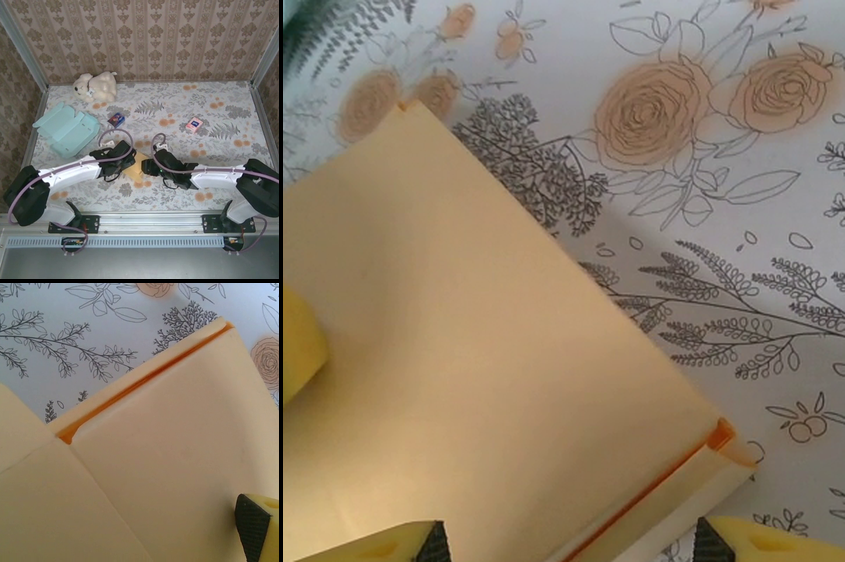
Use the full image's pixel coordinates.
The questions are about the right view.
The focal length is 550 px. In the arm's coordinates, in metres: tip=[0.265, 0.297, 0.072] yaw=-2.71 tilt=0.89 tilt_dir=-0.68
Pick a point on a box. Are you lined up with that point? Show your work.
Box: at (466, 352)
Where the gripper would land if lowered straight down: (620, 540)
Error right in the picture ≈ -0.031 m
Error up in the picture ≈ 0.042 m
Picture right, in the arm's axes = (cos(yaw), sin(yaw)) = (cos(-2.71), sin(-2.71)) = (-0.908, -0.418)
Picture up, in the arm's axes = (-sin(yaw), cos(yaw)) = (0.418, -0.908)
Move = error right × picture right + error up × picture up = -0.031 × (-0.908, -0.418) + 0.042 × (0.418, -0.908) = (0.046, -0.025) m
New position = tip + move = (0.265, 0.297) + (0.046, -0.025) = (0.311, 0.272) m
Length of the move = √(0.046² + (-0.025)²) = 0.052 m
Lined up (within 0.02 m)? 0.052 ≥ 0.02, so no
